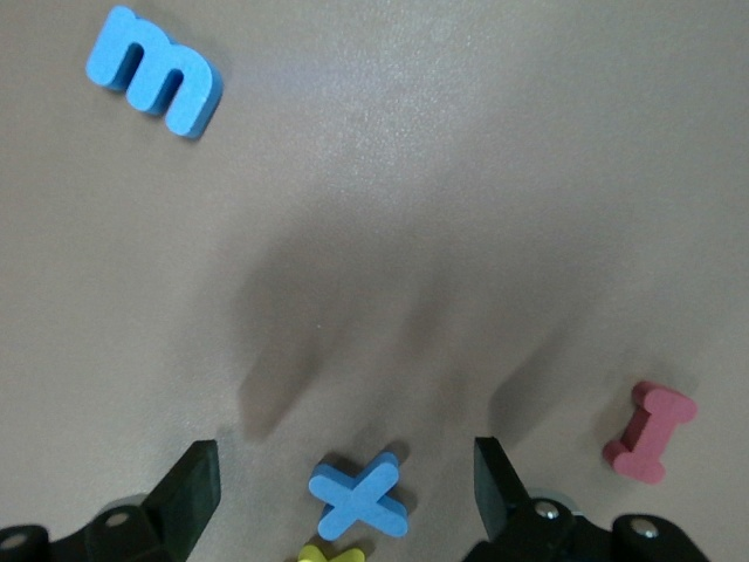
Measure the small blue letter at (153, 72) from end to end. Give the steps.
Actual size ≈ 3.8 cm
Edges: (98, 37), (213, 109)
Apparent size = sqrt((213 - 98)^2 + (109 - 37)^2) = 136 px
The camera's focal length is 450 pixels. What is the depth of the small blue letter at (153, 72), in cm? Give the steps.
Distance = focal length * actual size / apparent size = 450 * 3.8 / 136 = 12.6 cm
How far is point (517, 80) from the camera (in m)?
0.135
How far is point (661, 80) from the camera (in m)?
0.133
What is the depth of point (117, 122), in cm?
14.3
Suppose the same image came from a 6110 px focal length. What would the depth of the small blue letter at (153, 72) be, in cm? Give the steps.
Distance = focal length * actual size / apparent size = 6110 * 3.8 / 136 = 170.7 cm
